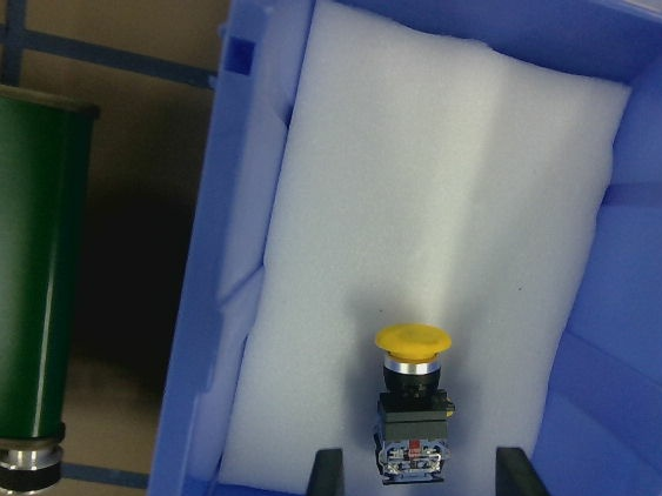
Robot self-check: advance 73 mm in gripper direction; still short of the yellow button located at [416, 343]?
yes

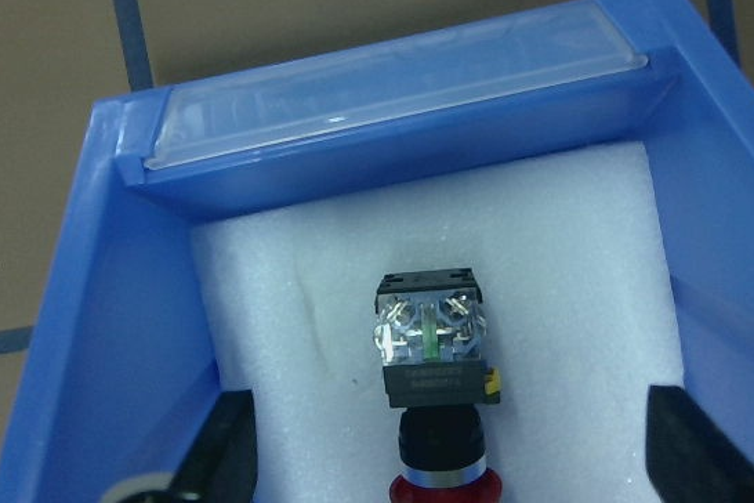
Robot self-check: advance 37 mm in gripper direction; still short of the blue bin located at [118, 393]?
no

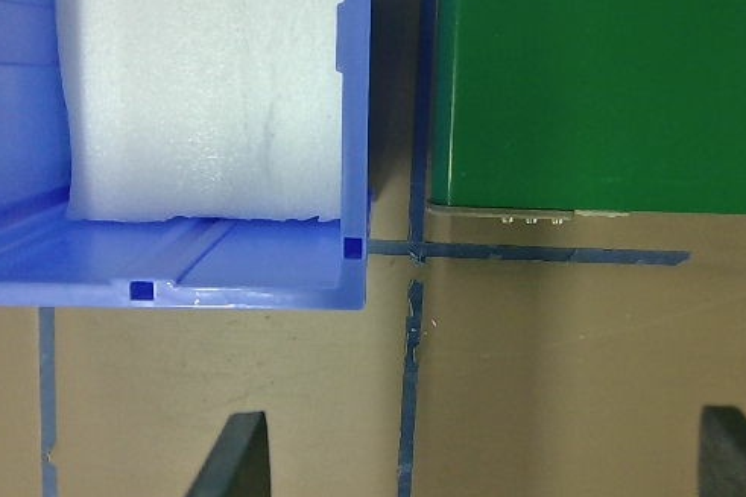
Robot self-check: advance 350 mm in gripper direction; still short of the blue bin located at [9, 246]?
no

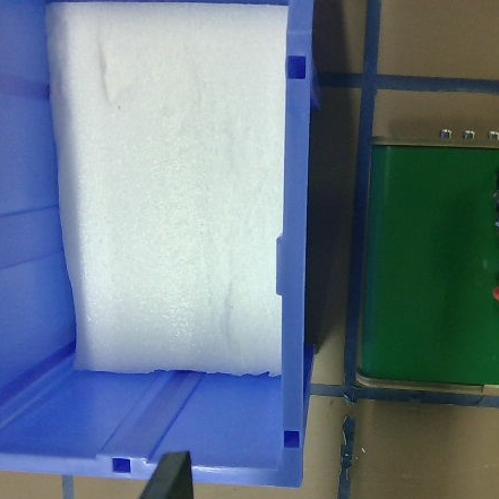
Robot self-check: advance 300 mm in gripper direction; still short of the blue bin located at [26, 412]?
no

